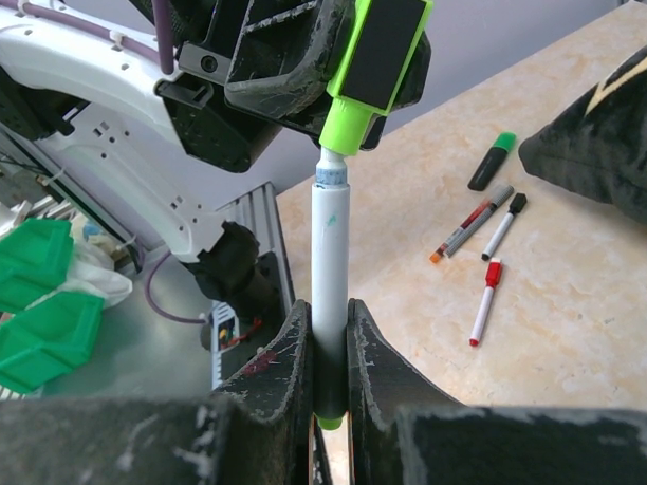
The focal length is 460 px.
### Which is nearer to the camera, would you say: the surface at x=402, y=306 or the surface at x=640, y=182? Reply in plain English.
Looks like the surface at x=640, y=182.

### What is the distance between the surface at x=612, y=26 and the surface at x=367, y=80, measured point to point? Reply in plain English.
I'd say 84.5 cm.

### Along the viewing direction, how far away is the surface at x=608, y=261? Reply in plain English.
46.0 cm, roughly.

